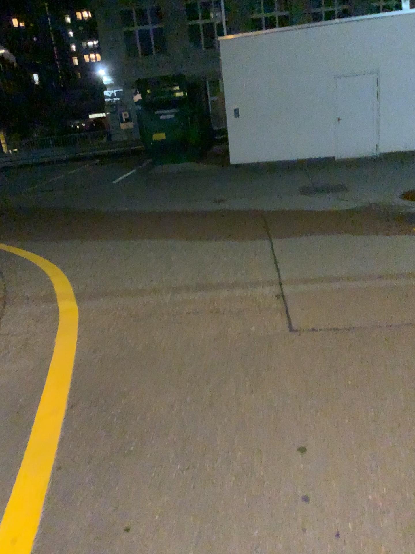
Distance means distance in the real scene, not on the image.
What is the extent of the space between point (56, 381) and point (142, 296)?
134cm

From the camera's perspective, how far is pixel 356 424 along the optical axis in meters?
2.11

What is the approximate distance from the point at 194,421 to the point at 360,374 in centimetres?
93

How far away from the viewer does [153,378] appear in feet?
8.81

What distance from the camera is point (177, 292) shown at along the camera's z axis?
4.02 m

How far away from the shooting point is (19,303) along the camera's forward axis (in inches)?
167

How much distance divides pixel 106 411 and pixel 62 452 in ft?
1.05

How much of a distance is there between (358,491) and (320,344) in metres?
1.17

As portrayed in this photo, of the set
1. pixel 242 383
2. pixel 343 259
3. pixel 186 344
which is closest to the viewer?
pixel 242 383

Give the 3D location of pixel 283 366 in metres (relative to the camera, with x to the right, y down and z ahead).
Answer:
(0.44, 0.55, 2.65)

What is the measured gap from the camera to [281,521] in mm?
1677

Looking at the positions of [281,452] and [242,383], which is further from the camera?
[242,383]

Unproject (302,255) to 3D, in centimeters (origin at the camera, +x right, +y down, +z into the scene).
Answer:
(98, -16, 470)

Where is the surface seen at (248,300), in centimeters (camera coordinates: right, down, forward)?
(33, 24, 364)

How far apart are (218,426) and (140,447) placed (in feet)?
1.24

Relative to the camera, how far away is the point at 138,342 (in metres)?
3.17

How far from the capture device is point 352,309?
10.8 ft

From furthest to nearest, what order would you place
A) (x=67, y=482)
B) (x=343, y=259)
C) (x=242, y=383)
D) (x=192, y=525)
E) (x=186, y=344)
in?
1. (x=343, y=259)
2. (x=186, y=344)
3. (x=242, y=383)
4. (x=67, y=482)
5. (x=192, y=525)

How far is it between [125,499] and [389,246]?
3.73 meters

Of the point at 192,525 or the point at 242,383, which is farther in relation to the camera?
the point at 242,383

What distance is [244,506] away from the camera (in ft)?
5.77

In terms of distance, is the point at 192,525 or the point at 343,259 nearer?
the point at 192,525

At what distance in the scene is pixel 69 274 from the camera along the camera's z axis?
4.84m
